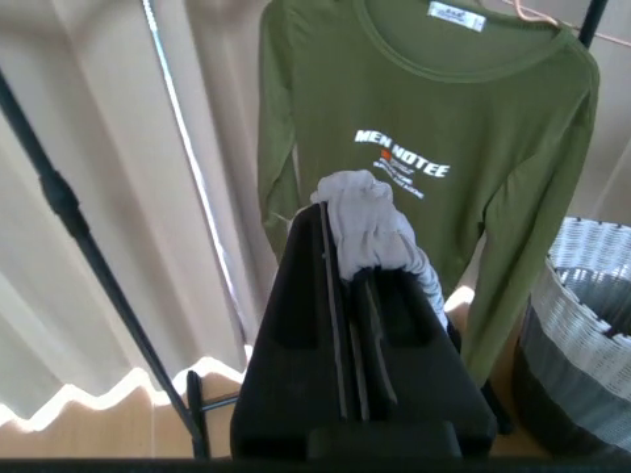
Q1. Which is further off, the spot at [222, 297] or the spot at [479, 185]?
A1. spot at [222, 297]

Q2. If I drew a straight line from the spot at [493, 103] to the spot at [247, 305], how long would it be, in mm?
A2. 732

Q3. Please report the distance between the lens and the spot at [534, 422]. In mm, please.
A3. 1084

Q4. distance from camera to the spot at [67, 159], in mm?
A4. 709

